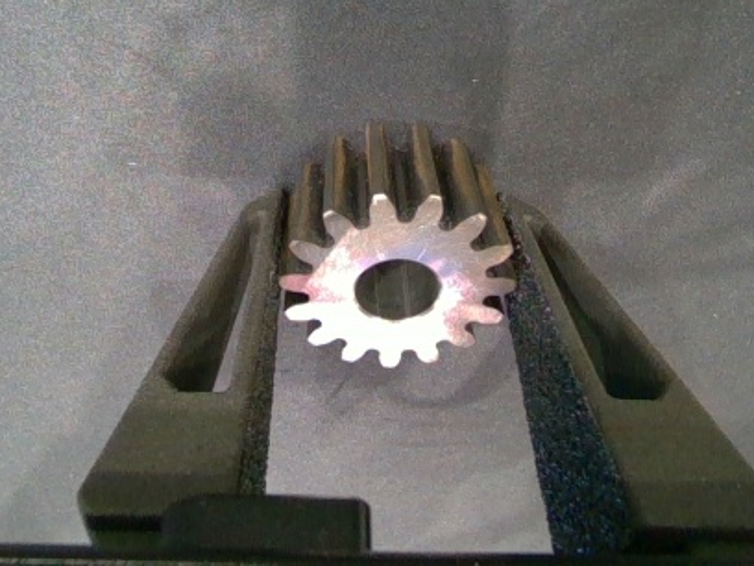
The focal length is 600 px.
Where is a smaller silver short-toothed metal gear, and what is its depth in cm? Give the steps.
Position in the image: (405, 272)
Edge pixels: (288, 242), (510, 251)
Apparent size = sqrt((510 - 288)**2 + (251 - 242)**2) = 222 px
True size ~ 3.9 cm
Distance = focal length * true size / apparent size = 600 * 3.9 / 222 = 10.5 cm
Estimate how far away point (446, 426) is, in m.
0.173
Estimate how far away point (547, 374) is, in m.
0.091
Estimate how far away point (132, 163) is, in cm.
11.8
